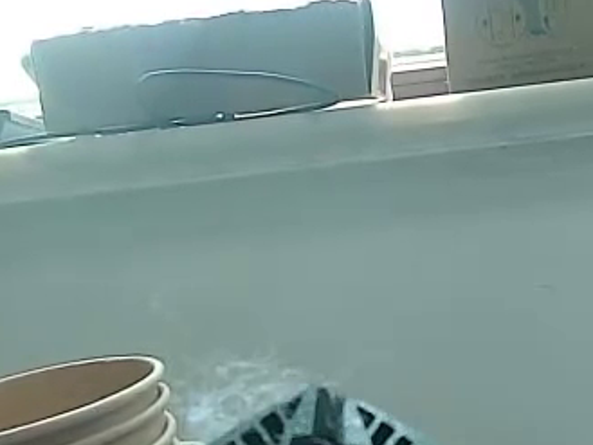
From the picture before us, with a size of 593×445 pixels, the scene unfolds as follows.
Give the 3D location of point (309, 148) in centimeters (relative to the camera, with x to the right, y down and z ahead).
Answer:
(0.7, -4.0, 44.7)

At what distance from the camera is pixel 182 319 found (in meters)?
0.497

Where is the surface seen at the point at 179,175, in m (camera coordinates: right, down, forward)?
(-0.065, -0.026, 0.463)

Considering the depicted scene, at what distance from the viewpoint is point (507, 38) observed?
19.55 inches

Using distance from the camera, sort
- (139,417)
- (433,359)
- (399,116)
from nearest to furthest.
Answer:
(139,417), (399,116), (433,359)

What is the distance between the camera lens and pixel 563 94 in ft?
1.400

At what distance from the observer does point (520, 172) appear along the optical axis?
461 millimetres

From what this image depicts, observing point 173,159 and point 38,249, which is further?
point 38,249

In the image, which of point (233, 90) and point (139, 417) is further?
point (233, 90)

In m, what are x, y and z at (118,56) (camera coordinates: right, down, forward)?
(-0.097, -0.091, 0.464)

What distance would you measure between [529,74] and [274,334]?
0.224 metres

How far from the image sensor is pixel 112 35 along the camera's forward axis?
46.3 cm

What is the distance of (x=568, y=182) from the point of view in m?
0.459

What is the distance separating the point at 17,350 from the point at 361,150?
0.804 ft

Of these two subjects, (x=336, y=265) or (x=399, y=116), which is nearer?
(x=399, y=116)

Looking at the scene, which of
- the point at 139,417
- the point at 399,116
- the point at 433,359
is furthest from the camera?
the point at 433,359

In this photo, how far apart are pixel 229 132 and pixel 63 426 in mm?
274

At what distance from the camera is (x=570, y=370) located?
469 millimetres

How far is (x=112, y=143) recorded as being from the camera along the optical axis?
464 mm

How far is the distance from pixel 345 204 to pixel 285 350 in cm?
9.6

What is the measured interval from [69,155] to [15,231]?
69 mm

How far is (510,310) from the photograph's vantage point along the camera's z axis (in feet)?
1.543

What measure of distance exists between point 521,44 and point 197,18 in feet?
0.644
